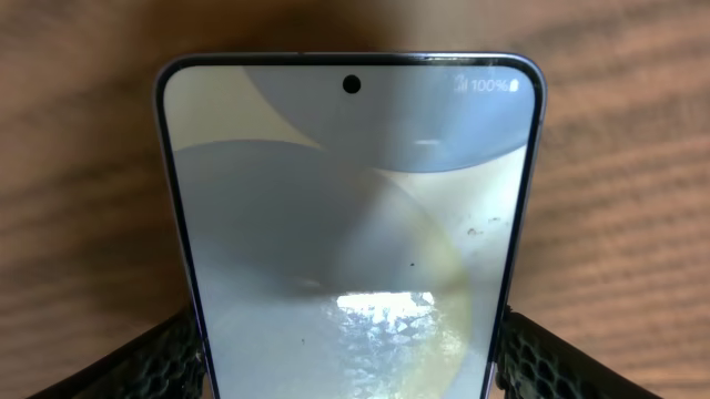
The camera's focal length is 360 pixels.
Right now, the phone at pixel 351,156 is 0.05 meters from the gripper tips.
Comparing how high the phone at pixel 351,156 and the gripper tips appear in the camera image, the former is higher.
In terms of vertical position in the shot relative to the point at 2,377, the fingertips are further up.
